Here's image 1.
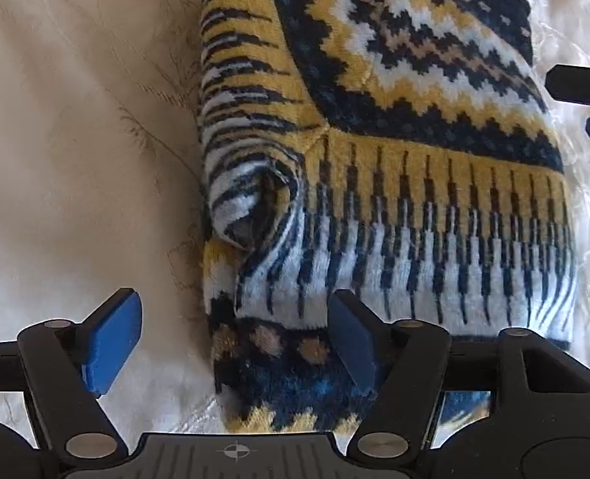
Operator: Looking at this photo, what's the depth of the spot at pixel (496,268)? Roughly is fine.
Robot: 21 centimetres
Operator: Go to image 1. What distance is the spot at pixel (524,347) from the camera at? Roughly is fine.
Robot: 9 centimetres
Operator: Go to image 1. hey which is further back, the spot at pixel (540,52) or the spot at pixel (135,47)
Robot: the spot at pixel (540,52)
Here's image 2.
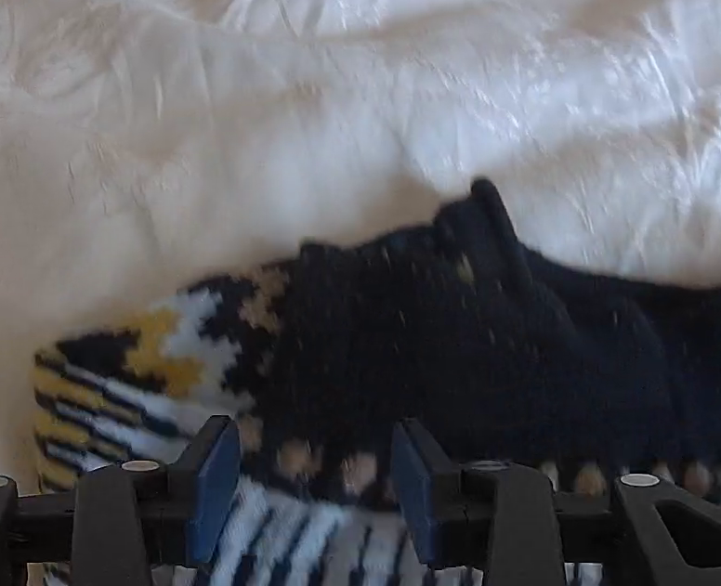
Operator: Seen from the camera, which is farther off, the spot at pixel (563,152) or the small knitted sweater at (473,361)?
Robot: the spot at pixel (563,152)
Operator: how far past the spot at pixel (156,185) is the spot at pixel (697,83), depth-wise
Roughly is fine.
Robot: 9 centimetres
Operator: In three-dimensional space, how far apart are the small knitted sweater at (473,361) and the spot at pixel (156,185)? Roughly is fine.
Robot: 12 centimetres
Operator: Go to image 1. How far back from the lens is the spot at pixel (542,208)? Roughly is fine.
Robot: 22 centimetres
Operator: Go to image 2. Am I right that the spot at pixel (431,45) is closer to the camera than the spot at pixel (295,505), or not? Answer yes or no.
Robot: no
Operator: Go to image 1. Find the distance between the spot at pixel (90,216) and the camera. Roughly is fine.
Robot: 18 centimetres
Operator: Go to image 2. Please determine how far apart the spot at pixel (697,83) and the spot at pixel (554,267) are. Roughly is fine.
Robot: 16 centimetres
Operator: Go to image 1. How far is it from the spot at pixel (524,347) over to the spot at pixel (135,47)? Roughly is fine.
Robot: 19 centimetres
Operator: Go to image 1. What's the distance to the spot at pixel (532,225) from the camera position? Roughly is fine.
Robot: 22 centimetres
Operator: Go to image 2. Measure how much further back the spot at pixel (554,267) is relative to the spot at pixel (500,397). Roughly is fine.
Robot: 4 centimetres
